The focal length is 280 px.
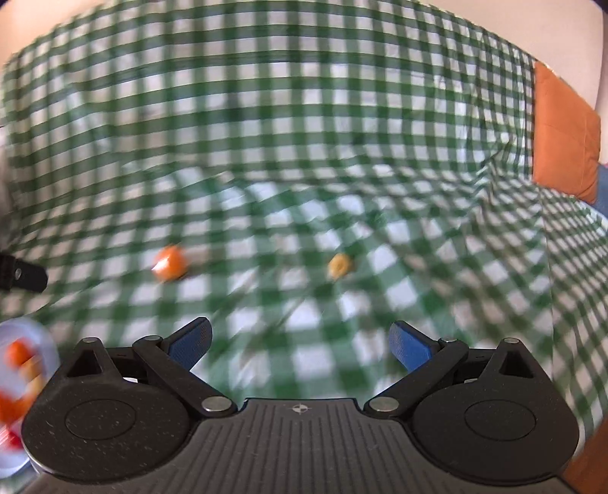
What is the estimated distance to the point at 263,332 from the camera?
0.885 ft

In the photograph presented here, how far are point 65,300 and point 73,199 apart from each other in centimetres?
26.1

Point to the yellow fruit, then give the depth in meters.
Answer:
(339, 266), 0.337 meters

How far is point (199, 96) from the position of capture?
44.0 centimetres

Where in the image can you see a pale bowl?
(41,338)

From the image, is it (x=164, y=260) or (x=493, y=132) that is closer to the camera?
(x=164, y=260)

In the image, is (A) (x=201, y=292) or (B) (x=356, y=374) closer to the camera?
(B) (x=356, y=374)

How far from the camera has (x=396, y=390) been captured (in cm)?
6.3

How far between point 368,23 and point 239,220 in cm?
48.6

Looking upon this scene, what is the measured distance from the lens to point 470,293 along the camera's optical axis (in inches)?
11.31

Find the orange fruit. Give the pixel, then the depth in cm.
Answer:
(171, 263), 30.5 cm

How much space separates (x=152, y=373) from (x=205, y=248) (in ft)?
0.998

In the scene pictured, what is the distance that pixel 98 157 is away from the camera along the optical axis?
422 millimetres

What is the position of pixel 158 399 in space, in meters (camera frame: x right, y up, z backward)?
(-0.034, -0.034, -0.055)

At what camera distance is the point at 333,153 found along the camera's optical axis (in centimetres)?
52.1

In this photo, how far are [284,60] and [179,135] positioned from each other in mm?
243

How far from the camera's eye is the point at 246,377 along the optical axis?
9.09 inches

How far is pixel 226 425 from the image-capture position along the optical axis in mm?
50

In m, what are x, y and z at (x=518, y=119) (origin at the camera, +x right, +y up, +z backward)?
(0.627, 0.394, -0.574)

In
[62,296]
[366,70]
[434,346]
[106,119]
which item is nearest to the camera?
[434,346]
